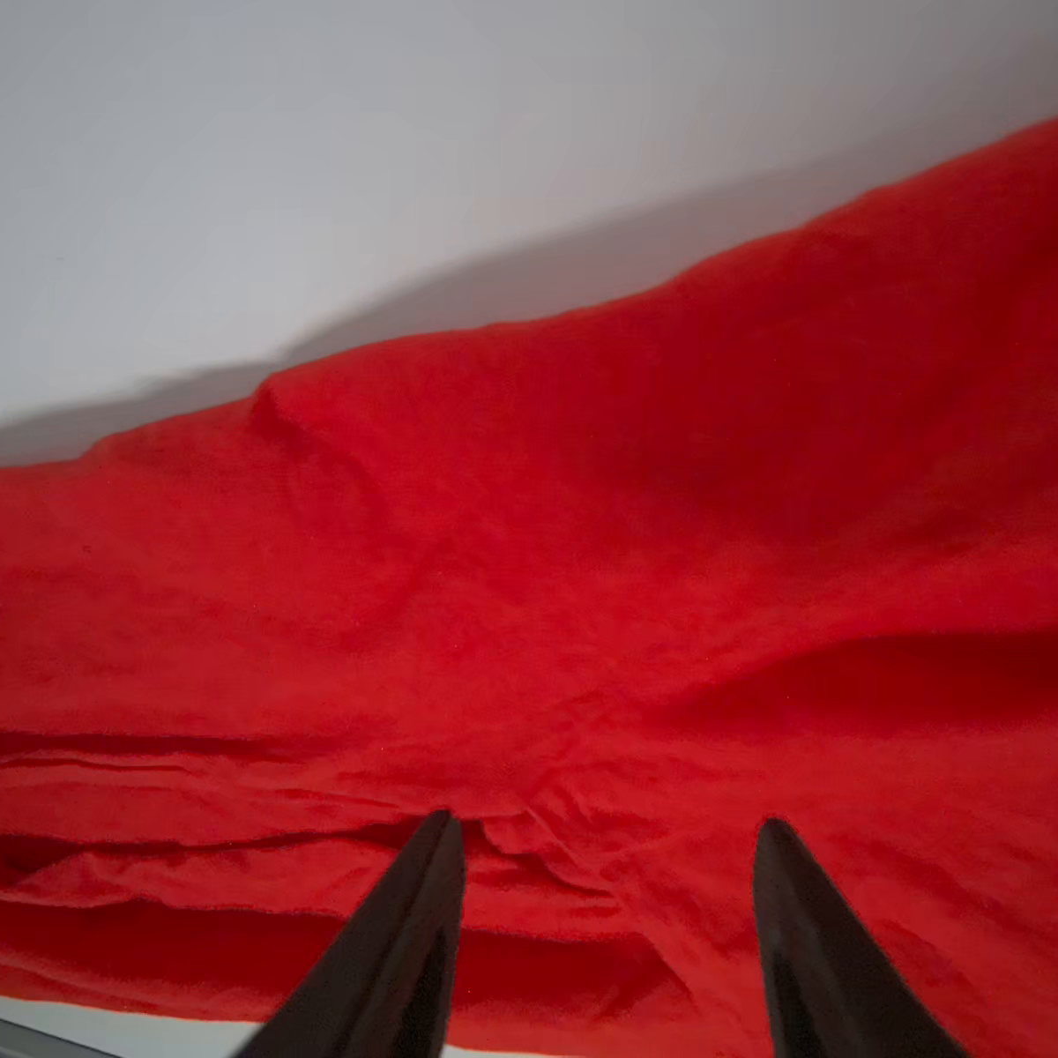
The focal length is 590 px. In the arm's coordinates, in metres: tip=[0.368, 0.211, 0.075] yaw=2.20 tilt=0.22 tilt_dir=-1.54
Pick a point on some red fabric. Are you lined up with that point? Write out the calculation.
Red fabric: at (923, 538)
Where the gripper would land: (636, 651)
Error right in the picture ≈ 0.059 m
Error up in the picture ≈ 0.036 m
Picture right, in the arm's axes = (cos(yaw), sin(yaw)) = (cos(2.20), sin(2.20)) = (-0.589, 0.808)
Picture up, in the arm's axes = (-sin(yaw), cos(yaw)) = (-0.808, -0.589)
Move = error right * picture right + error up * picture up = 0.059 * (-0.589, 0.808) + 0.036 * (-0.808, -0.589) = (-0.064, 0.026) m
Target = tip + move = (0.368, 0.211) + (-0.064, 0.026) = (0.304, 0.237) m
Length of the move = sqrt((-0.064)^2 + 0.026^2) = 0.069 m
Lined up (within 0.02 m)? 0.069 >= 0.02, so no
